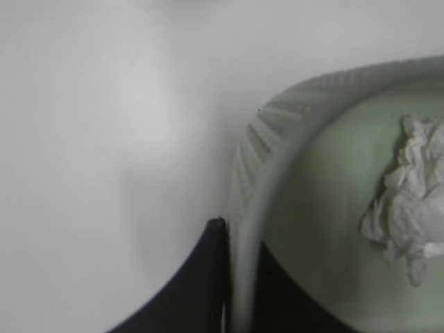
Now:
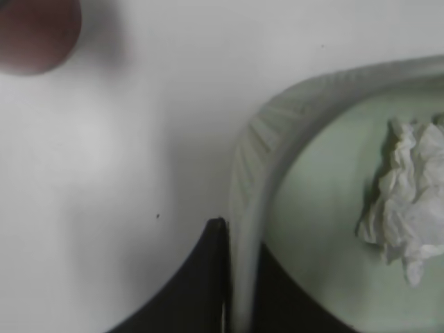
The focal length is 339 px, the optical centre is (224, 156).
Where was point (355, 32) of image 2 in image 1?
out of view
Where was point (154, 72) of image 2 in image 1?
out of view
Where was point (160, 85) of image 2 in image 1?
out of view
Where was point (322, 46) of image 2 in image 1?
out of view
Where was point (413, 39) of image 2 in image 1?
out of view
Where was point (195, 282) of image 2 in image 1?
on the gripper
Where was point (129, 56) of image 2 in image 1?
out of view
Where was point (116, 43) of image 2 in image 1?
out of view
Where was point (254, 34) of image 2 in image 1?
out of view
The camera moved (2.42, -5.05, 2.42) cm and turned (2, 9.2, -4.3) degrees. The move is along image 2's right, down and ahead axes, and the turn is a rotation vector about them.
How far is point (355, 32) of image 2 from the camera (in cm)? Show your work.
Same point in image 1: out of view, so can't triangulate
Depth by eye ~ 19.3 cm
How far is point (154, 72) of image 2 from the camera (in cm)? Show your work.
Same point in image 1: out of view, so can't triangulate
Depth by eye ~ 17.3 cm
